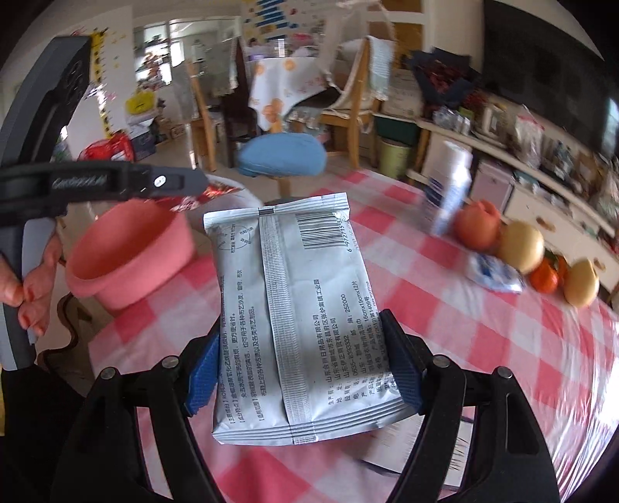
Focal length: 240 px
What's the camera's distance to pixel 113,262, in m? It's 0.318 meters away.
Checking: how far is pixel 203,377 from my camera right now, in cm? It's about 7.4 centimeters away.
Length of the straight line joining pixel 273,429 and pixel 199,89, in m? I get 1.756 meters.
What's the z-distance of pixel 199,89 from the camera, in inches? Maybe 46.9 inches.
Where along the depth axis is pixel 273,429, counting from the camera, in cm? Maybe 7.9 centimeters.
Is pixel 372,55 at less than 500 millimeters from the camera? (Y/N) N
